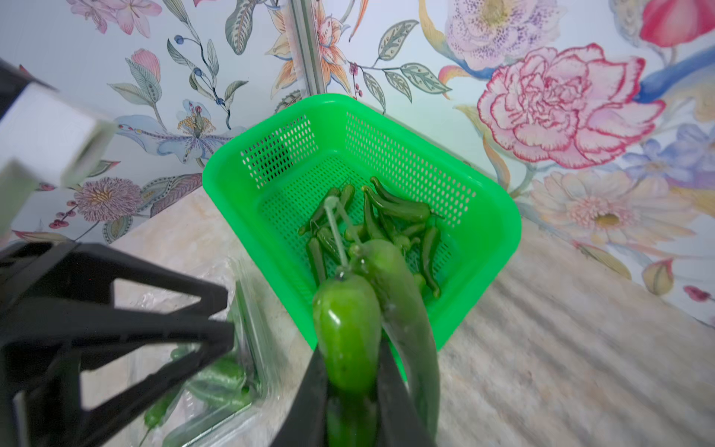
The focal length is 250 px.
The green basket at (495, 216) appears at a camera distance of 29.2cm.
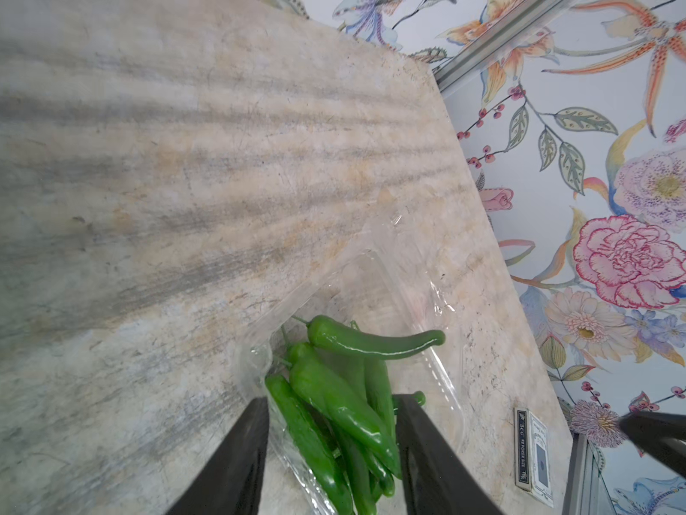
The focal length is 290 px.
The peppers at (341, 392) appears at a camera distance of 17.1cm.
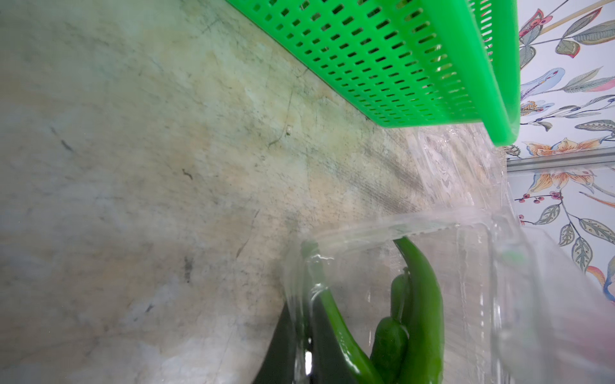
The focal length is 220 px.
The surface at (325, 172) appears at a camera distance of 16.6cm.
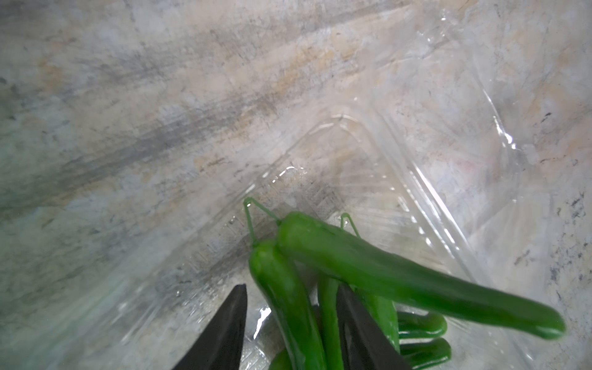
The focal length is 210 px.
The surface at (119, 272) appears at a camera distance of 10.4cm.
